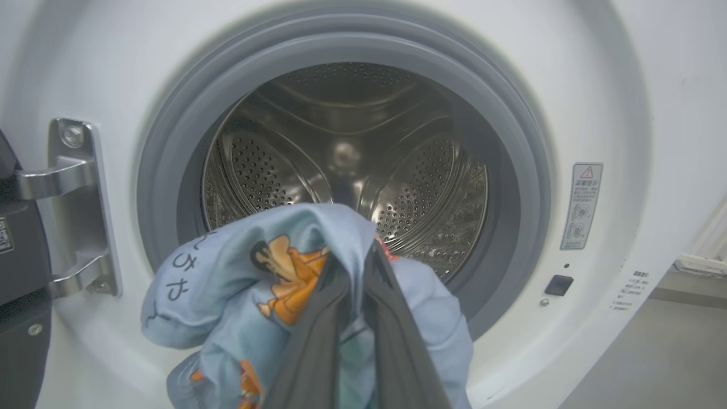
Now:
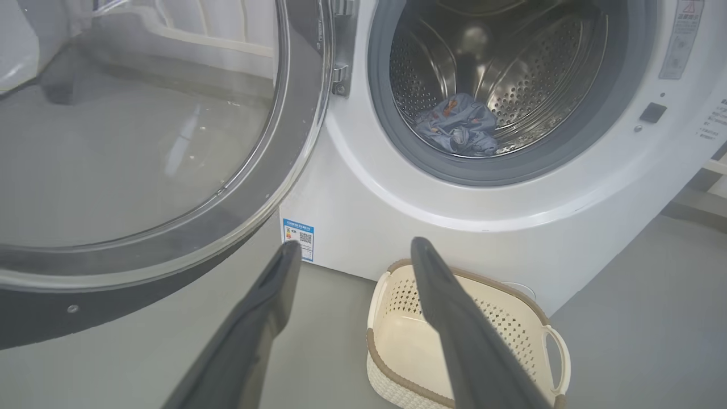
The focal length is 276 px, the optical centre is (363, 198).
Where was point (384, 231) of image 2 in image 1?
out of view
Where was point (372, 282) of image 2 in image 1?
out of view
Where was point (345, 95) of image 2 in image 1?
[112, 293]
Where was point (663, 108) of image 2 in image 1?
[570, 280]
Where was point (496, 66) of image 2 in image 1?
[373, 182]
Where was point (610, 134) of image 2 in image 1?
[515, 311]
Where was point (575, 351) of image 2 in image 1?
out of view
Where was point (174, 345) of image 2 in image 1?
out of view
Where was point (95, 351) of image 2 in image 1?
out of view
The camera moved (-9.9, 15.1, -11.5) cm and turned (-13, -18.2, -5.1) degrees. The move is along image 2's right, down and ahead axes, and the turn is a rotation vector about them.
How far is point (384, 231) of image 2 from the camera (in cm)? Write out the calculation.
In image 1: out of view, so can't triangulate
Depth by eye ≈ 49.2 cm
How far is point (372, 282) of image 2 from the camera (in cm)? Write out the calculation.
In image 1: out of view, so can't triangulate
Depth by eye ≈ 60.1 cm
